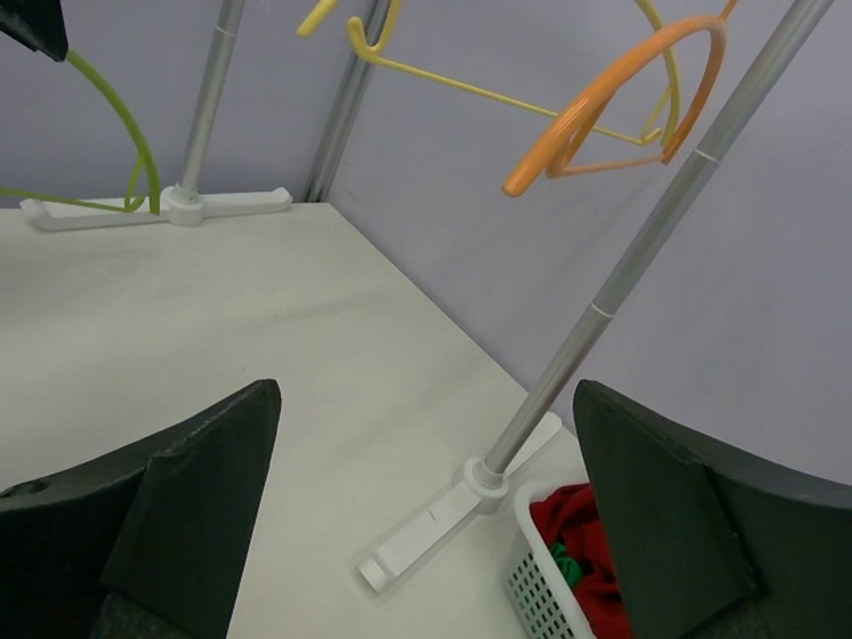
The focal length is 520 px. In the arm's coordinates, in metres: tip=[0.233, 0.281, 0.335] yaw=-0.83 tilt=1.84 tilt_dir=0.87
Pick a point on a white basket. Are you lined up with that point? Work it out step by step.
White basket: at (549, 611)
Spot straight below the gripper: below the image
Error right in the image ~ 0.223 m
Error up in the image ~ 0.113 m
Image right, in the arm's axes = (cos(yaw), sin(yaw)) = (cos(-0.83), sin(-0.83)) = (0.675, -0.738)
Image up, in the arm's axes = (-sin(yaw), cos(yaw)) = (0.738, 0.675)
Move = error right * image right + error up * image up = 0.223 * (0.675, -0.738) + 0.113 * (0.738, 0.675) = (0.234, -0.088) m
Goal = tip + move = (0.233, 0.281) + (0.234, -0.088) = (0.467, 0.193) m
Distance to move = sqrt(0.234**2 + (-0.088)**2) = 0.250 m
Lined up (within 0.02 m)? 0.250 >= 0.02, so no
